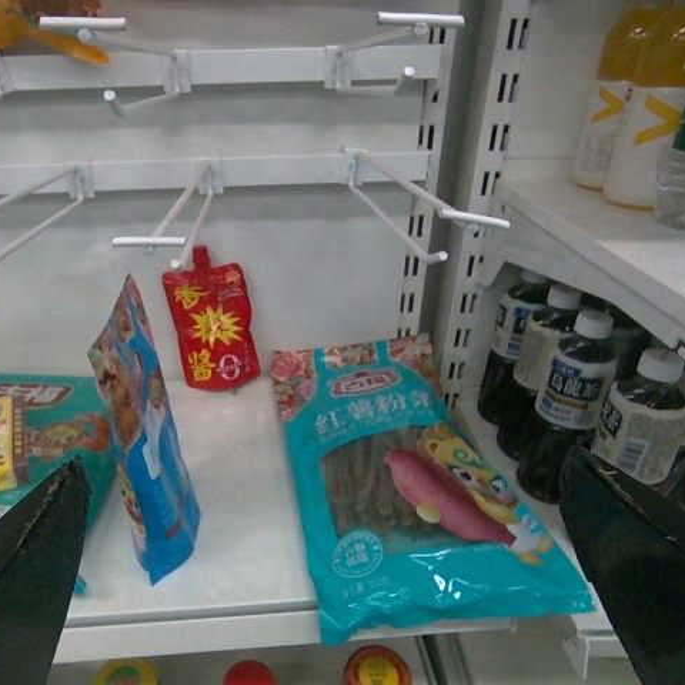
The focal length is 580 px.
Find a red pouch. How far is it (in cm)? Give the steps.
Location: (207, 296)
Opposite edges: (174, 326), (250, 308)
Size in pixels = sqrt((250 - 174)^2 + (326 - 308)^2) = 78 px
Actual size: about 9.4 cm
Distance from the camera = focal length * actual size / size in pixels = 580 * 9.4 / 78 = 69.9 cm
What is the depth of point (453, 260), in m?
0.71
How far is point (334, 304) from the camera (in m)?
0.71
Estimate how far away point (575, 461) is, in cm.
9.7
